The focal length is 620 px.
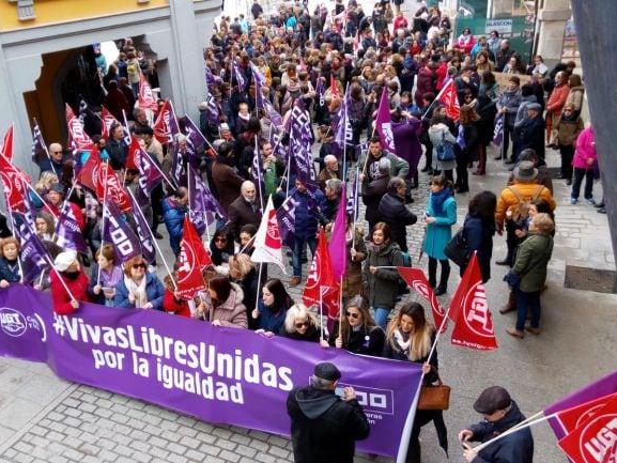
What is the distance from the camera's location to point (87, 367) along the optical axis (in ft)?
23.2

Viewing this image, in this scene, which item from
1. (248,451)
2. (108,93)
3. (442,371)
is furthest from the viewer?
(108,93)

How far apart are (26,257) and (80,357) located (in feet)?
4.62

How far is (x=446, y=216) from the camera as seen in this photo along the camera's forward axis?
824cm

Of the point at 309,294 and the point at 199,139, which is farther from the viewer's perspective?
the point at 199,139

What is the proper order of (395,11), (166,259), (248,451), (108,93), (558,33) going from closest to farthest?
(248,451) < (166,259) < (108,93) < (558,33) < (395,11)

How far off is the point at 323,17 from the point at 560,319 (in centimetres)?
2463

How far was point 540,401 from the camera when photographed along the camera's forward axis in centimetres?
668

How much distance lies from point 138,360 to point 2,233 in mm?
4318

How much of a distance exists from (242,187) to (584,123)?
7.66 meters

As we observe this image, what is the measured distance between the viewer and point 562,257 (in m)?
9.76

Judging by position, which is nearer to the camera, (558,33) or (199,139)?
(199,139)

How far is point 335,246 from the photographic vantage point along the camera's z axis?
246 inches

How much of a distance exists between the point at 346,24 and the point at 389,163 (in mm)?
21331

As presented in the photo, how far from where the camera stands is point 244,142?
38.2 ft

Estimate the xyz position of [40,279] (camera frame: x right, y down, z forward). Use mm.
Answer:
(-3253, 583, 7347)

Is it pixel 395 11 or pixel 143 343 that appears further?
pixel 395 11

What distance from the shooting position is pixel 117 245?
714 centimetres

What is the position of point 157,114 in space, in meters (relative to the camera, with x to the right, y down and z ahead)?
(-3.31, -2.56, 13.43)

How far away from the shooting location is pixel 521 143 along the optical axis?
1256 centimetres

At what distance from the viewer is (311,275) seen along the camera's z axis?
20.8 ft

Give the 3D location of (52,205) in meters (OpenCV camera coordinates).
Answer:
(-3.89, -0.39, 9.23)

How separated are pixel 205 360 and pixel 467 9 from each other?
23978 millimetres
